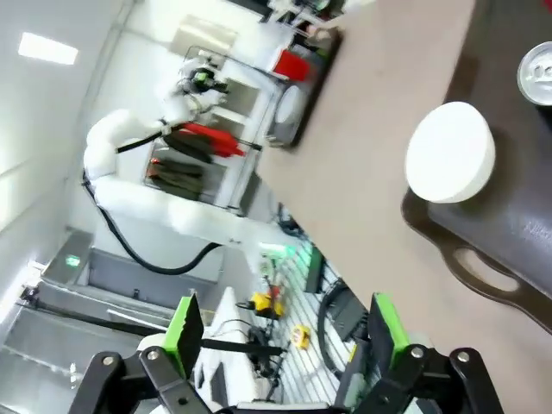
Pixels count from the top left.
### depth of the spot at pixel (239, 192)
436.3 centimeters

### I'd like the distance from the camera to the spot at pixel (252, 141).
413.6 centimeters

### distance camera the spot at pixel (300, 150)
79.8 centimeters

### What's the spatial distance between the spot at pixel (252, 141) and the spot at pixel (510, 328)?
410.4 centimeters

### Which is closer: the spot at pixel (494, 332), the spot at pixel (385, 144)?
the spot at pixel (494, 332)

